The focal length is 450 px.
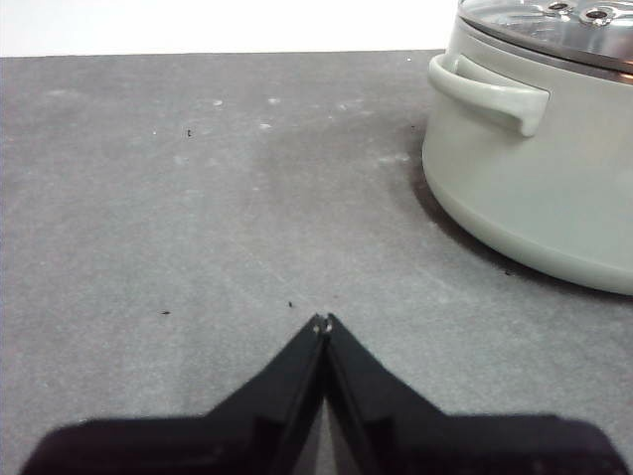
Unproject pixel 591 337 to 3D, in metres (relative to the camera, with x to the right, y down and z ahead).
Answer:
(0.159, 0.058, 0.260)

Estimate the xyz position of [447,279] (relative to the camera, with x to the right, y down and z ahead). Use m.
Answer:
(0.086, 0.028, 0.296)

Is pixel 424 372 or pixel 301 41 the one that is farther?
pixel 301 41

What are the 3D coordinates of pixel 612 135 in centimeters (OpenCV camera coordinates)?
(14.3, -4.9, 21.7)

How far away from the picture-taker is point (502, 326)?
0.870 feet

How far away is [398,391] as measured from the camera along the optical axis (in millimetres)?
87

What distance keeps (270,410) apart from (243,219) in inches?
10.78

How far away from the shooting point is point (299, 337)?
0.110m

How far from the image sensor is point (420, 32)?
74.9cm

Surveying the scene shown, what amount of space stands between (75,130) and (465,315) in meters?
0.410

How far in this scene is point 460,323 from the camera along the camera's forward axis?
26.7cm

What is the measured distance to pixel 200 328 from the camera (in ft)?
0.848

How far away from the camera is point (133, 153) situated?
0.423 meters

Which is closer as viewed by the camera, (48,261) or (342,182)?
(48,261)

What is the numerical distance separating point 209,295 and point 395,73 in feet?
1.587

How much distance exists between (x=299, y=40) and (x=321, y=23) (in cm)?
4.2

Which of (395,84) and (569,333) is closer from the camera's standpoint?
(569,333)

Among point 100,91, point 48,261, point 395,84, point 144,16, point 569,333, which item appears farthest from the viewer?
point 144,16

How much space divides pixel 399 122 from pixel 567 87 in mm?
286

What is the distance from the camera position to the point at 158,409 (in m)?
0.218

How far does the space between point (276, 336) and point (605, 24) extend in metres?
0.239

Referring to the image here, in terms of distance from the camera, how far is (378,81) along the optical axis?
60.6 cm

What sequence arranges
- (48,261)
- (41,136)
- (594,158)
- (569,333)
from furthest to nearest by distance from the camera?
(41,136) → (48,261) → (569,333) → (594,158)
